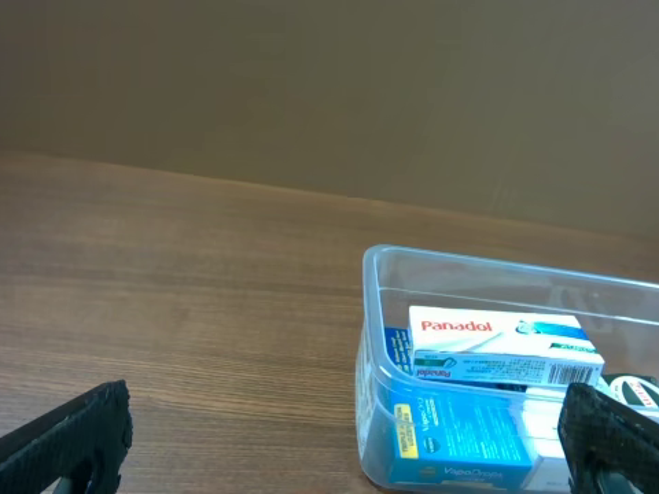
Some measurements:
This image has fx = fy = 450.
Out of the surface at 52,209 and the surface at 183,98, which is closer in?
The surface at 52,209 is nearer the lens.

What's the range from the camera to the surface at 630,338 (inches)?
It's about 13.4 in away.

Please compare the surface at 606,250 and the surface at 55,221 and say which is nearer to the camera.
The surface at 55,221, it seems.

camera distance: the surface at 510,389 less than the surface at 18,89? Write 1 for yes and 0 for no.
1

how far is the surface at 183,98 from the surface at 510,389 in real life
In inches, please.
Just about 18.9 in.

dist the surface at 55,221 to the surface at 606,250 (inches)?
approx 26.5 in

